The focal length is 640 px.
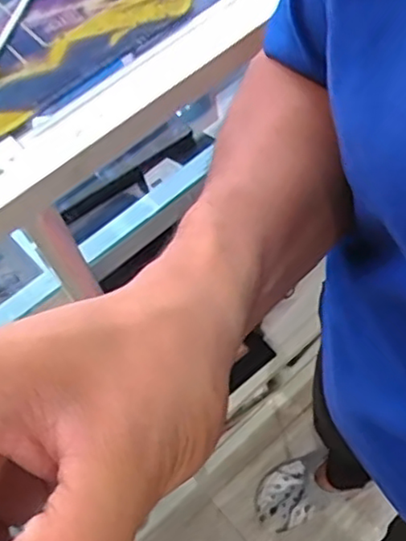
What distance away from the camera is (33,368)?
16.8 centimetres

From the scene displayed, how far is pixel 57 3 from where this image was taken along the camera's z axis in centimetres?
42.9

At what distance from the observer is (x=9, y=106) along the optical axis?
392 mm

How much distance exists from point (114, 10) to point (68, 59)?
0.171 feet

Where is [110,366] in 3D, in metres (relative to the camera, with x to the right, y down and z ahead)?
(-0.025, 0.026, 0.174)

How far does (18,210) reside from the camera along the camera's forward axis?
1.228 feet

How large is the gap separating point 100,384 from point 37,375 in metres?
0.02

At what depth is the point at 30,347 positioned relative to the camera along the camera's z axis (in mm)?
171

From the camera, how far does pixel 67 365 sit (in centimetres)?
17.1

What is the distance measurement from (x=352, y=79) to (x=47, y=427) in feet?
0.57

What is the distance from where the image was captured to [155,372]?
17.7 centimetres

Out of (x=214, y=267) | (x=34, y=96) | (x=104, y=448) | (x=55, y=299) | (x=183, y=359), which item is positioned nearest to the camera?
(x=104, y=448)

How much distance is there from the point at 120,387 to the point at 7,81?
289 millimetres

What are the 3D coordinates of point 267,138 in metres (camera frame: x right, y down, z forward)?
(0.032, -0.065, 0.313)

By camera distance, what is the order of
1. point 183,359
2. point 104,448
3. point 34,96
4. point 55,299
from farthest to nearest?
point 55,299 > point 34,96 > point 183,359 > point 104,448

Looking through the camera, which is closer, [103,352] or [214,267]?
[103,352]

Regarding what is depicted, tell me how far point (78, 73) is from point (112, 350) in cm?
26.7

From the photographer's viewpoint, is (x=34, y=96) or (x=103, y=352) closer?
(x=103, y=352)

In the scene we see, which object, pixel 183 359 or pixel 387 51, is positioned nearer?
pixel 183 359

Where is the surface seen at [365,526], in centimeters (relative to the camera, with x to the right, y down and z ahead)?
(31.8, 50.3, 122.5)

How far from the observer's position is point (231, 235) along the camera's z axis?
0.789 feet

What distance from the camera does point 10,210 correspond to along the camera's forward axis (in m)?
0.37

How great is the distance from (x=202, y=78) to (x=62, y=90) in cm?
8.6
